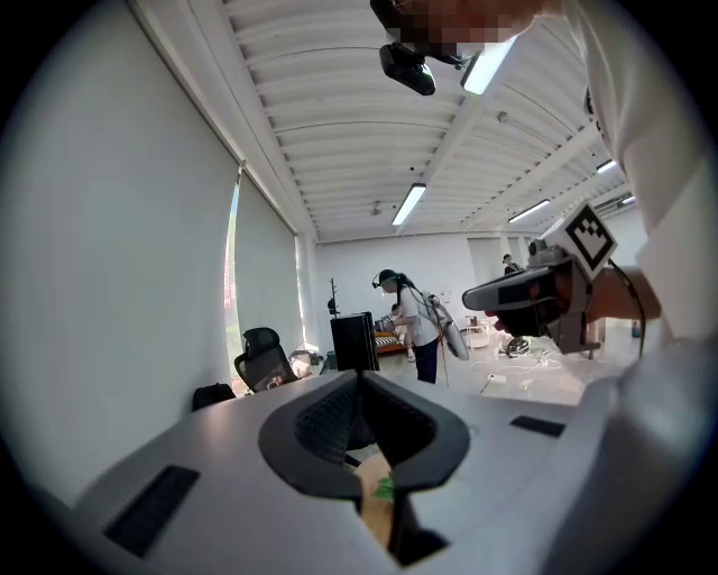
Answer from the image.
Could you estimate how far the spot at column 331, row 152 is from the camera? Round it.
Estimated at 171 cm.
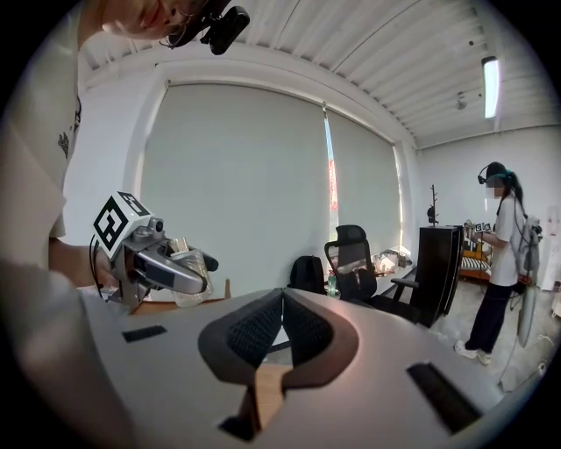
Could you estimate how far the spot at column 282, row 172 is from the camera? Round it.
Estimated at 119 cm.
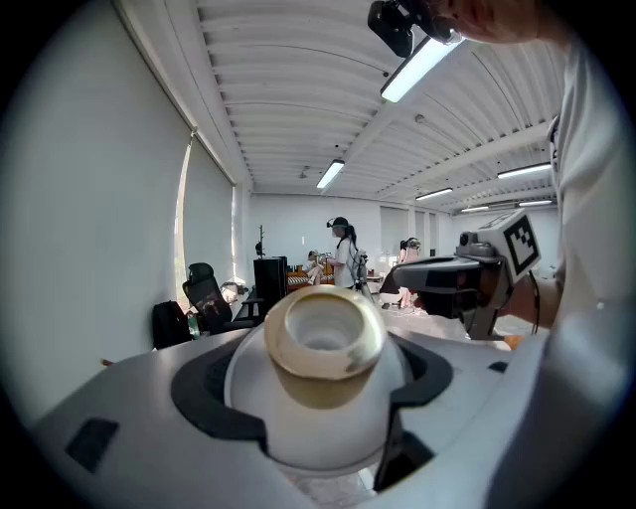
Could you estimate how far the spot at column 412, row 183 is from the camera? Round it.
Estimated at 343 cm.
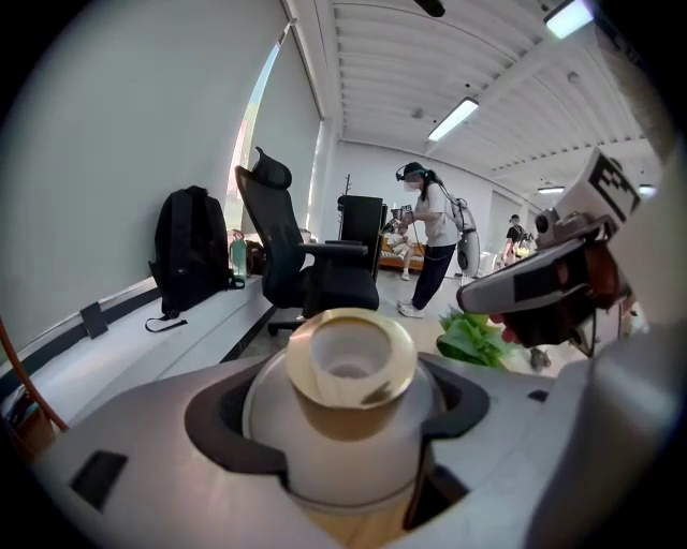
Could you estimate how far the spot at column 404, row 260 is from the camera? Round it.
Estimated at 298 cm.
